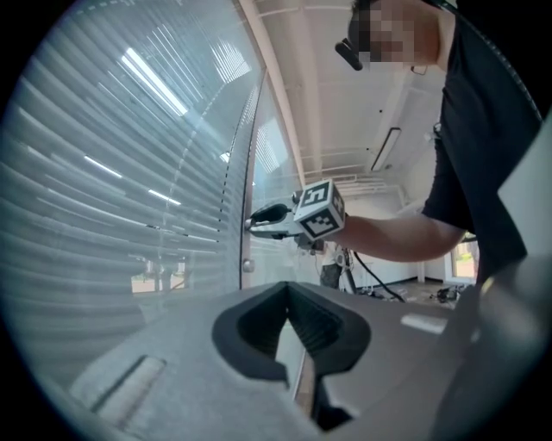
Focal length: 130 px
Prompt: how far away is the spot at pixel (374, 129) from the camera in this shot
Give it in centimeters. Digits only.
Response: 207

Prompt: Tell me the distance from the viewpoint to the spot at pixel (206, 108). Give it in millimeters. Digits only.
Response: 209

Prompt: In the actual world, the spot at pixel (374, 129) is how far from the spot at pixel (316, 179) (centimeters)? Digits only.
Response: 213

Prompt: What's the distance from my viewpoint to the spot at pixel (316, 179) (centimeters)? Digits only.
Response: 390

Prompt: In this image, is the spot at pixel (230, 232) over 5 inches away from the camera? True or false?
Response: True

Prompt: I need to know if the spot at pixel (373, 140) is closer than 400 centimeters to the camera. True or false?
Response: True

